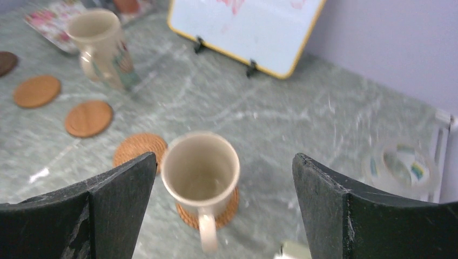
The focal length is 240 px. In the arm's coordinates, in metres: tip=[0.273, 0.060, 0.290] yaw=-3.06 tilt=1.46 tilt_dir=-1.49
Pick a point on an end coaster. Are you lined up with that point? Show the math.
End coaster: pixel (224, 218)
Spot straight below the gripper: (222, 234)
Offset right in the picture: about 0.003 m
Offset up in the picture: about 0.025 m
Picture right, in the arm's axes = (cos(yaw), sin(yaw)) = (cos(-3.06), sin(-3.06)) = (-0.997, -0.082)
Picture up, in the arm's axes = (-sin(yaw), cos(yaw)) = (0.082, -0.997)
Move = offset right * picture right + offset up * picture up = 0.003 * (-0.997, -0.082) + 0.025 * (0.082, -0.997) = (-0.001, -0.025) m
New position = tip + move = (0.273, 0.060) + (-0.001, -0.025) = (0.272, 0.035) m
Distance to move = sqrt((-0.001)^2 + (-0.025)^2) = 0.025 m
Lined up (within 0.02 m)? 0.025 >= 0.02, so no
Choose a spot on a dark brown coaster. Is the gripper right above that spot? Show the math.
Dark brown coaster: pixel (89, 117)
Spot straight below the gripper: (222, 234)
Offset right in the picture: about -0.277 m
Offset up in the picture: about 0.214 m
Picture right, in the arm's axes = (cos(yaw), sin(yaw)) = (cos(-3.06), sin(-3.06)) = (-0.997, -0.082)
Picture up, in the arm's axes = (-sin(yaw), cos(yaw)) = (0.082, -0.997)
Move = offset right * picture right + offset up * picture up = -0.277 * (-0.997, -0.082) + 0.214 * (0.082, -0.997) = (0.294, -0.191) m
New position = tip + move = (0.273, 0.060) + (0.294, -0.191) = (0.567, -0.131) m
Distance to move = sqrt(0.294^2 + (-0.191)^2) = 0.351 m
Lined up (within 0.02 m)? 0.351 >= 0.02, so no
